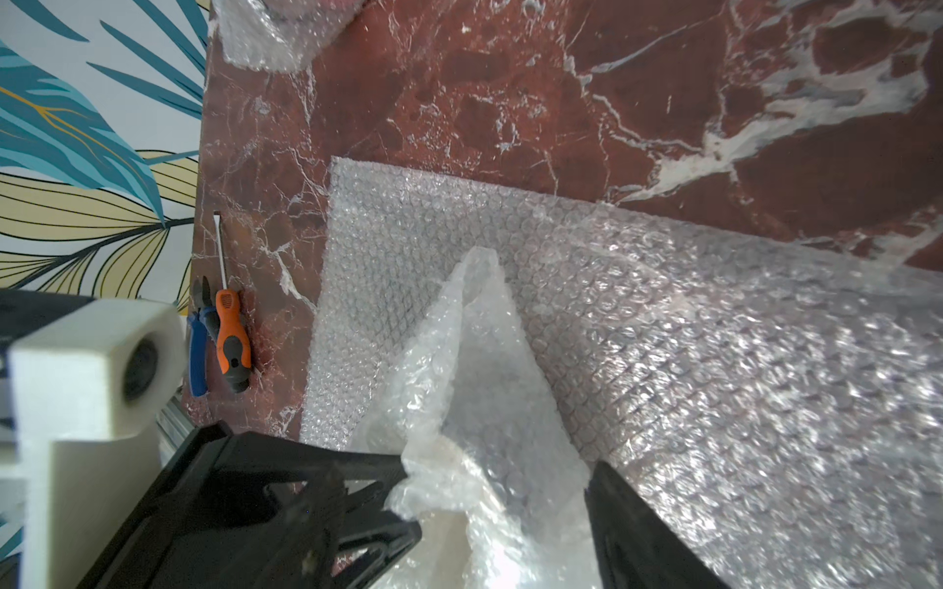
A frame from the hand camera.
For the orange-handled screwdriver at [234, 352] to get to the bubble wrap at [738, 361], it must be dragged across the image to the right.
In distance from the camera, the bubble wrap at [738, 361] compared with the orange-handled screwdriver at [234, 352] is closer.
